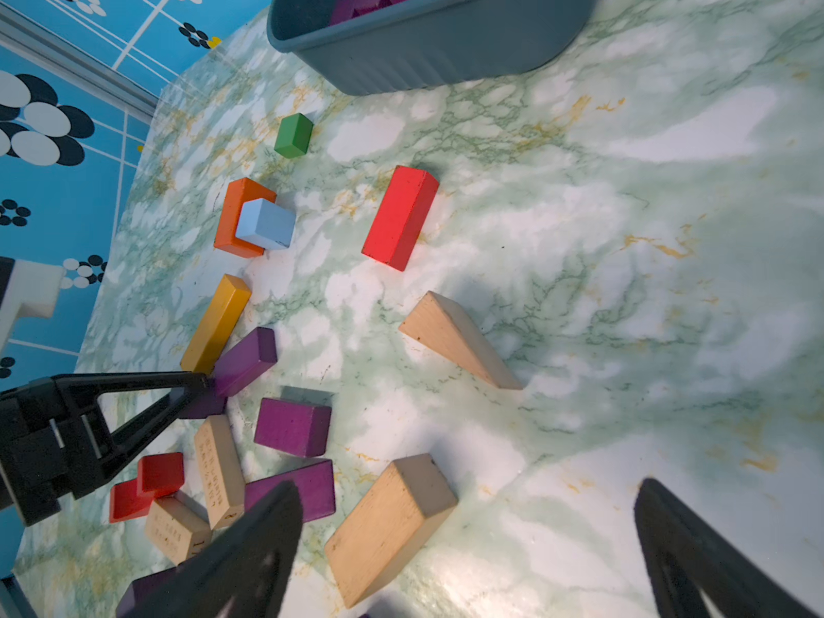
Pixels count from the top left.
Compared with the tan block seen at (410,500), does the purple brick seen at (249,359) need the focus ring turned more toward minimum focus?
no
If paper is unrolled rightward across the image from beyond both, which of the tan block seen at (410,500) or the purple brick seen at (249,359) vanishes under it second?
the tan block
To keep the purple brick seen at (249,359) in the shot while discarding one half, left or right, which half goes?
right
In a depth map from this camera where larger values mean farther, would the purple brick seen at (249,359) have a smaller value than the tan block seen at (410,500)?
no
If the image is covered over from the bottom upward, is the red bar seen at (413,187) hidden before the tan block seen at (410,500)?
no
If the screen darkens row by row starting at the bottom, which of the purple brick seen at (249,359) or the tan block seen at (410,500) goes dark first?
the tan block
